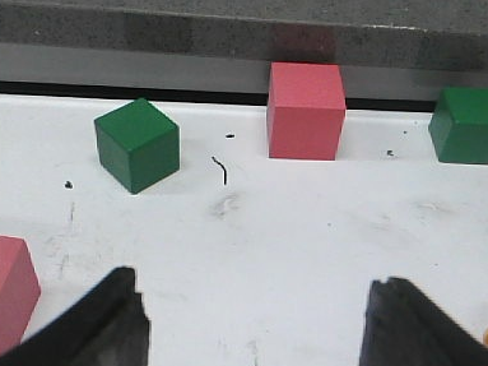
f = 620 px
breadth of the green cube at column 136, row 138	7.0 cm
